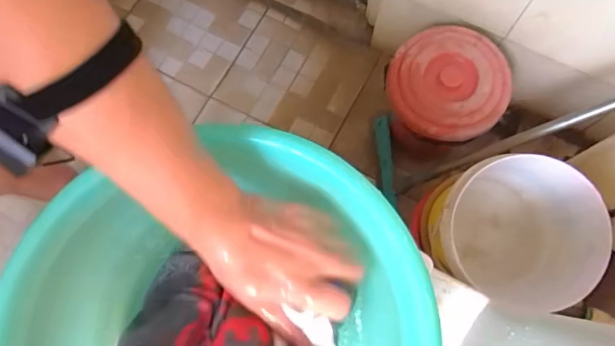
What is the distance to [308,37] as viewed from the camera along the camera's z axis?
1.058 metres

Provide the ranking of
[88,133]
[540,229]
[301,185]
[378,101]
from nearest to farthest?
[88,133] → [301,185] → [540,229] → [378,101]

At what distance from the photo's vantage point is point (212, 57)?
41.24 inches

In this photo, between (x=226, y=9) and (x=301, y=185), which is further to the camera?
(x=226, y=9)

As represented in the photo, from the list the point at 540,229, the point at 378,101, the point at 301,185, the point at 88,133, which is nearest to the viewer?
the point at 88,133

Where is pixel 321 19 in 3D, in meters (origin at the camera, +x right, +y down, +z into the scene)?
(0.034, -0.375, 1.067)

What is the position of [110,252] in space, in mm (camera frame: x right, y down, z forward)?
(-191, 77, 424)

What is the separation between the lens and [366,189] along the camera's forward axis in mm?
374

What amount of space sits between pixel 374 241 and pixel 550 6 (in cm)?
57.9

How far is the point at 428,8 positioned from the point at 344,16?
280 millimetres

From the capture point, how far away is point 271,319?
35.9 centimetres

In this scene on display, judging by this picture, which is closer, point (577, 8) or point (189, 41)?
point (577, 8)

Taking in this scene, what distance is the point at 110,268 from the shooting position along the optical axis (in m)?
0.428

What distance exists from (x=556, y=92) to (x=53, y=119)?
2.836 ft

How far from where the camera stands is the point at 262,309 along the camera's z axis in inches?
14.14

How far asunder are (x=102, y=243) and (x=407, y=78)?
57.2 centimetres

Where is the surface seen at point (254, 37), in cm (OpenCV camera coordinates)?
(-13.0, -33.0, 106.9)

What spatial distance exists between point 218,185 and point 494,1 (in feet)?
2.113

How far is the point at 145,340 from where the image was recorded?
362mm

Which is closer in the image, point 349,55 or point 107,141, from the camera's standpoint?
point 107,141

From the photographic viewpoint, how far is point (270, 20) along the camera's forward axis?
42.29 inches

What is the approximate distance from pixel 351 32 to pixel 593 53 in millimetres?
503

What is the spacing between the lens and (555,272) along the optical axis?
65.7 cm
